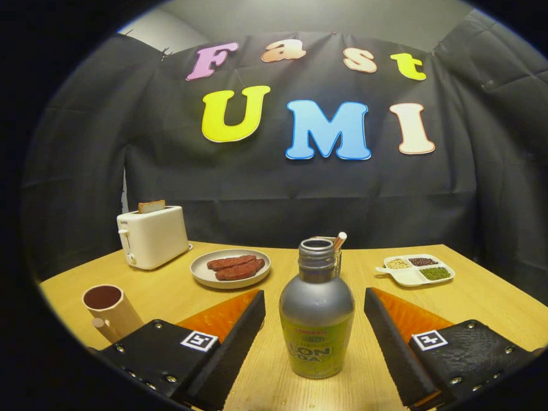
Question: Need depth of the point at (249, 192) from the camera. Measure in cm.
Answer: 76.8 cm

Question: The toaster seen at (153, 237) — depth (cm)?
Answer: 47.2 cm

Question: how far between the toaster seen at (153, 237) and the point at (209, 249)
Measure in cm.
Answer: 19.9 cm

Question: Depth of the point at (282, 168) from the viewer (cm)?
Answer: 73.9 cm

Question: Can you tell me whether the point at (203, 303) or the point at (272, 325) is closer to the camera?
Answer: the point at (272, 325)

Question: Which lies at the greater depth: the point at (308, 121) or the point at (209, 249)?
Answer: the point at (308, 121)

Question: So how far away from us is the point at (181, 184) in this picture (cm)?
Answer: 83.8 cm

